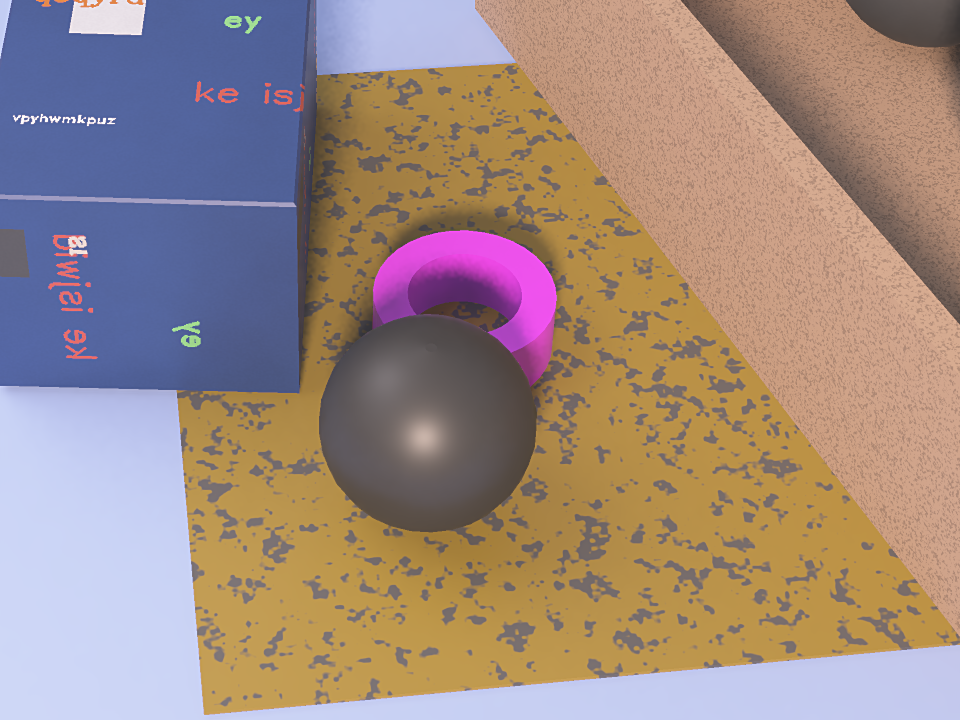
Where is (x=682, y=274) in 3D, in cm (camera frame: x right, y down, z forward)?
(5.9, -2.5, 73.4)

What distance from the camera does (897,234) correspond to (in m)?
0.746

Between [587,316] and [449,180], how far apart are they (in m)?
0.069

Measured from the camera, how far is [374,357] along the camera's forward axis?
2.078 ft

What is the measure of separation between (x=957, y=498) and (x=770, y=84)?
20.7cm

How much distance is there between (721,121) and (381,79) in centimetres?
14.8

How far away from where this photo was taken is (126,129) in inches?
26.00

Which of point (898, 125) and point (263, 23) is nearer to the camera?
point (263, 23)

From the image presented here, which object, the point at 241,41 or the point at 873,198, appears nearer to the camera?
the point at 241,41

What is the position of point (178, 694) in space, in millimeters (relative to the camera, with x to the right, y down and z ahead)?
(-75, 84, 625)

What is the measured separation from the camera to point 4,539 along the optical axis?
0.657 meters

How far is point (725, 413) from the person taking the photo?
69.7cm

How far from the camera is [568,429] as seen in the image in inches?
27.20

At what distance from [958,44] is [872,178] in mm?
75

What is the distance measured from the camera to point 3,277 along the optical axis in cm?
66.2

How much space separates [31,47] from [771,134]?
0.202 m

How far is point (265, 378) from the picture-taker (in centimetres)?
69.0

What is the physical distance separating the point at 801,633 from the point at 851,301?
3.41 inches

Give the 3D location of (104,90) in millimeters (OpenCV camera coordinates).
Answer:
(-101, -72, 671)

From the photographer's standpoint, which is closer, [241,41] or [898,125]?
[241,41]

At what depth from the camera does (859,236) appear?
64.0 cm
